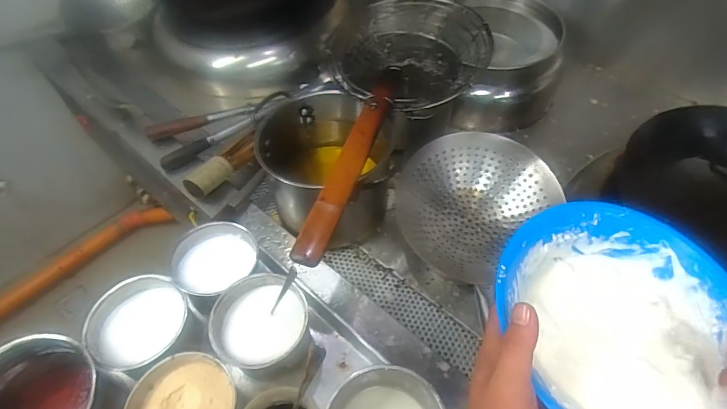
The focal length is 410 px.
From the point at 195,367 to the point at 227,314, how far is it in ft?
0.23

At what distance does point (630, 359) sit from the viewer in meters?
0.34

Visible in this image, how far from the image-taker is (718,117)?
0.69 m

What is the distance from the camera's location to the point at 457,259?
28.71 inches

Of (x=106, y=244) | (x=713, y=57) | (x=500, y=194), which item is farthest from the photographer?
(x=106, y=244)

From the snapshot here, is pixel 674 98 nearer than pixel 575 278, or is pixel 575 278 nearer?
pixel 575 278

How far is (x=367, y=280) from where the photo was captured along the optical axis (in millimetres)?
734

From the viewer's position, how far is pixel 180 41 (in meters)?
1.05

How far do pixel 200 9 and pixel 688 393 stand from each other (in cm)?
123.2

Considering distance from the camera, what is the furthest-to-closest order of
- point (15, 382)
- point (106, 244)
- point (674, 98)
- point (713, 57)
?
point (106, 244) → point (713, 57) → point (674, 98) → point (15, 382)

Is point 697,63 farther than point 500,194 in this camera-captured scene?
Yes

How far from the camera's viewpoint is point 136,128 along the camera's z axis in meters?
0.96

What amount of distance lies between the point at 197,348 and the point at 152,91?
35.52 inches

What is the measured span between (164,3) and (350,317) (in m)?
0.90

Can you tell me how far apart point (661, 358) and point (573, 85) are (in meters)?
0.91

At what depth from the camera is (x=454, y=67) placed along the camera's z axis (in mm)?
798

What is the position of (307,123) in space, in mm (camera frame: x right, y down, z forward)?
(-111, -159, 803)

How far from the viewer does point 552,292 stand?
0.38 meters

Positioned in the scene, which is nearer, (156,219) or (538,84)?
(538,84)

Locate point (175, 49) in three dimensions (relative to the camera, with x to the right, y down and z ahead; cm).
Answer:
(-49.2, -40.5, 106.8)

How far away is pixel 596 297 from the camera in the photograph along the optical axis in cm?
38.1

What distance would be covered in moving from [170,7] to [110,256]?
1.11 meters

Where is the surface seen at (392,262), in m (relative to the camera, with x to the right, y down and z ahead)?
(0.054, 0.108, 0.763)
